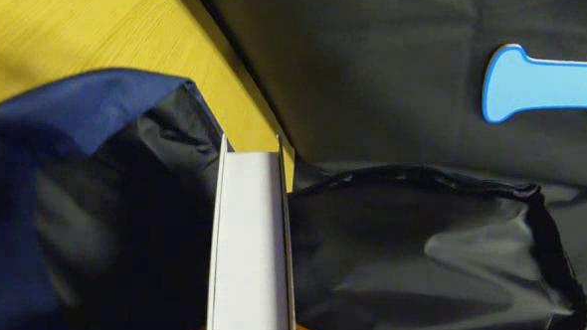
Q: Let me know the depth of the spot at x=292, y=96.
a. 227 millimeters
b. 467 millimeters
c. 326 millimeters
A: b
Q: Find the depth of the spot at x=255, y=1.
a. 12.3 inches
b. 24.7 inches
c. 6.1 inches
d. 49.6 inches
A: a
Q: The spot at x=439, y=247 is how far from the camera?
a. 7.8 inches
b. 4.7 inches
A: a
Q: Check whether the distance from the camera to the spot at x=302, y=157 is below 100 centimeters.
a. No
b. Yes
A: b
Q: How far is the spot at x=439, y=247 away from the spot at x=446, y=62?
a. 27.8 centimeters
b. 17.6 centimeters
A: a
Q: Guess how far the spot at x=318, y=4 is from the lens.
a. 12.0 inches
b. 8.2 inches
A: a
